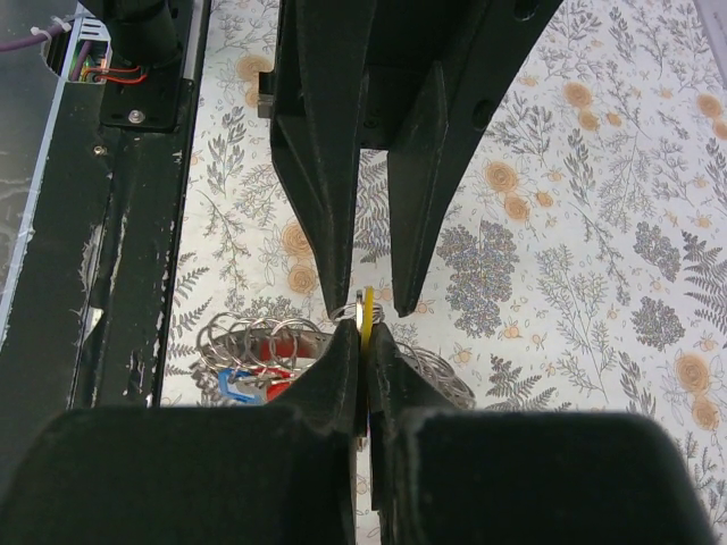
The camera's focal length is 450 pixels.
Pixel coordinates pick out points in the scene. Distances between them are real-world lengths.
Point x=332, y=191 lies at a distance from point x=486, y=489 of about 12.4 centimeters.
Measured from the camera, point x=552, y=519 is 2.9 centimeters away.
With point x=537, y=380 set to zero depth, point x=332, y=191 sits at -28.3 centimeters.
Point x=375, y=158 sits 48.2 centimeters from the camera.
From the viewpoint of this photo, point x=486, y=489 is 3.1 centimeters away.
